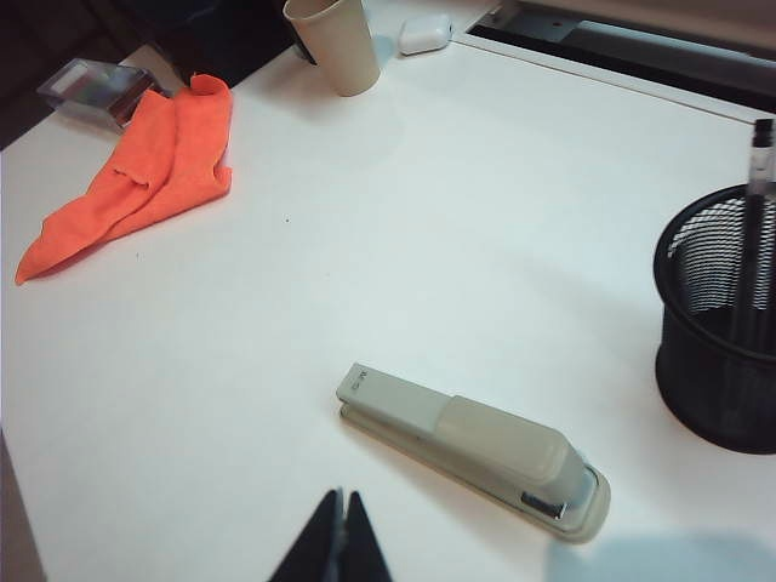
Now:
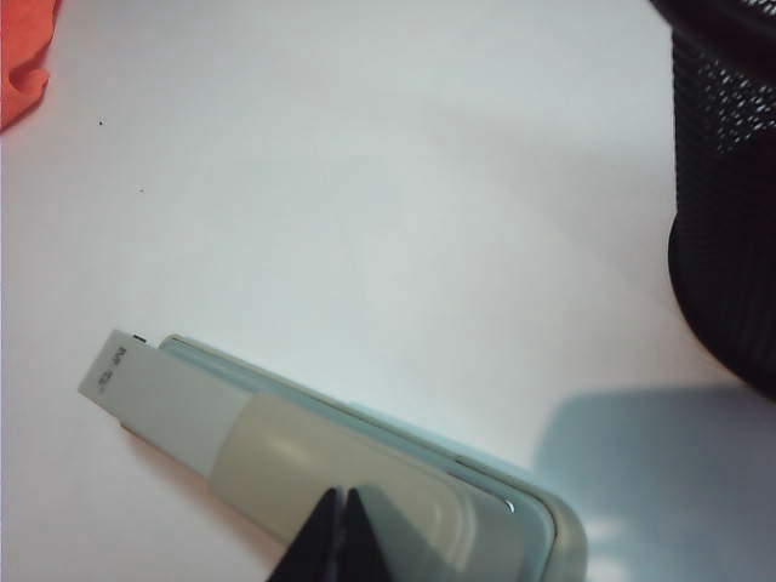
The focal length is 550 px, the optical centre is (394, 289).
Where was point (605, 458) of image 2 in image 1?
[617, 453]
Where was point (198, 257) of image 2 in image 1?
[376, 322]
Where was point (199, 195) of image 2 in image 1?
[374, 284]
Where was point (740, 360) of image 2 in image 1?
[681, 414]
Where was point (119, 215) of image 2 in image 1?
[314, 286]
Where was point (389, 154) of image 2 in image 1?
[503, 283]
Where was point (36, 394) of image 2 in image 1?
[262, 391]
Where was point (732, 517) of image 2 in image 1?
[672, 481]
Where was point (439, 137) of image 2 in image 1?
[533, 279]
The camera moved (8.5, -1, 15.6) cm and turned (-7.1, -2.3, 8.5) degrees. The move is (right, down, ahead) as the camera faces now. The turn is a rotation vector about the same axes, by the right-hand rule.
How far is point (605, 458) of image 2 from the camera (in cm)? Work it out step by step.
Match in image 1: (617, 453)
Lens distortion: small
Corrected for the turn = (617, 453) rotated by (7.1, 2.3, -8.5) degrees = (654, 348)
Shift in y = 348 - 458 = -110 px
Pixels from centre = 348 - 289 = 59 px
Depth = (focal length * move down - pixels from centre * move ahead) / shift = (550 * (-1) - 59 * 15.6) / (-110) = (-550 - 920.4) / (-110) = -1470.4 / (-110) = 13.4 cm
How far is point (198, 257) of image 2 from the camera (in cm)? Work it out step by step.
Match in image 1: (376, 322)
Lens distortion: small
Corrected for the turn = (376, 322) rotated by (7.1, 2.3, -8.5) degrees = (398, 255)
Shift in x = 398 - 198 = 200 px
Pixels from centre = 398 - 394 = 4 px
Depth = (focal length * move right - pixels from centre * move ahead) / shift = (550 * 8.5 - 4 * 15.6) / 200 = (4675 - 62.4) / 200 = 4612.6 / 200 = 23.1 cm
